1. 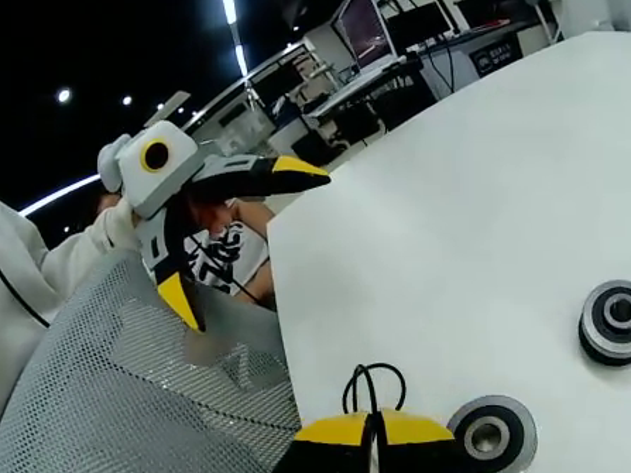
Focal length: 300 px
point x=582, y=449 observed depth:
2.4 inches
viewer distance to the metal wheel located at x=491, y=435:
3.3 inches
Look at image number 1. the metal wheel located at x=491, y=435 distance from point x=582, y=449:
1.8 inches
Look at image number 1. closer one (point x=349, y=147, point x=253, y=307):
point x=253, y=307
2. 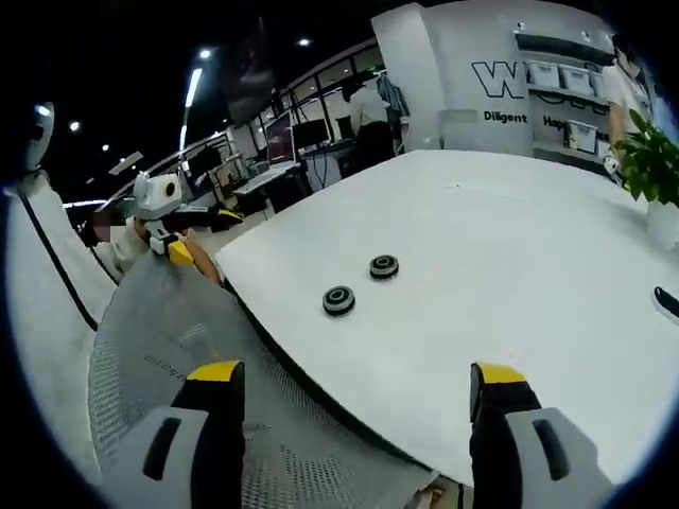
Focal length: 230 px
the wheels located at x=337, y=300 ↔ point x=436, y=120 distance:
100.2 inches
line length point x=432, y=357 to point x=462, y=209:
16.9 inches
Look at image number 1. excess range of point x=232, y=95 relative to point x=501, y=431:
204.5 inches
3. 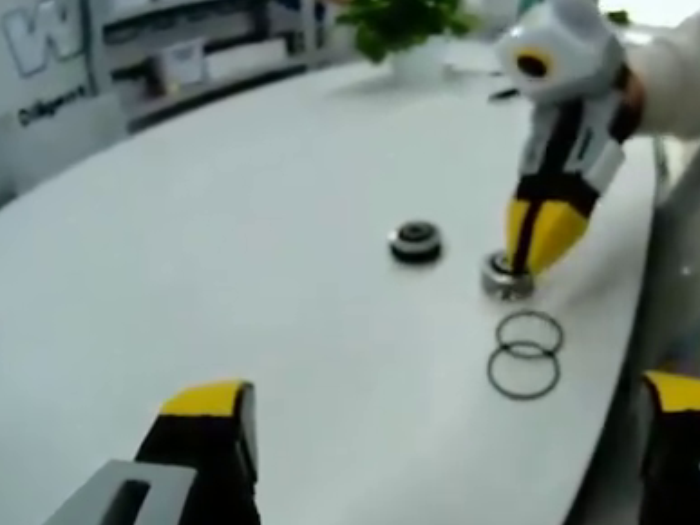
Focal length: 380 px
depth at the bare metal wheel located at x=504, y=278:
9.9 inches
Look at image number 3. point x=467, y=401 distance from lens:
8.0 inches
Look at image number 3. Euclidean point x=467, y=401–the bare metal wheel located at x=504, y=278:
3.7 inches
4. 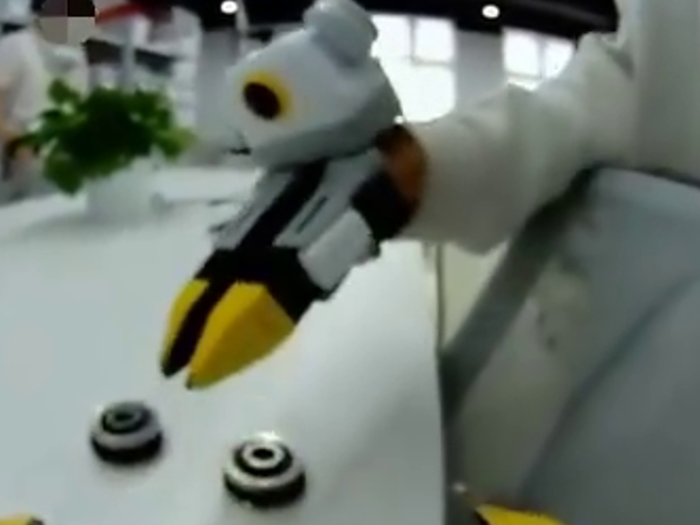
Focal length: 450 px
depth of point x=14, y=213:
36.7 inches
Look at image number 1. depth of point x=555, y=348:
4.1 inches
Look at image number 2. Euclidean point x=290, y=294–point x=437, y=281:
9.6 inches
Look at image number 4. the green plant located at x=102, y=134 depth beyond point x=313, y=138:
20.5 inches
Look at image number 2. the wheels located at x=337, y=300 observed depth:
12.2 inches
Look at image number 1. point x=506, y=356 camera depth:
4.8 inches
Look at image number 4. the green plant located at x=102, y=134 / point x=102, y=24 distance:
127.8 inches
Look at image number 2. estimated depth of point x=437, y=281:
12.7 inches
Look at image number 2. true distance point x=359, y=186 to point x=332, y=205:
8.0 inches
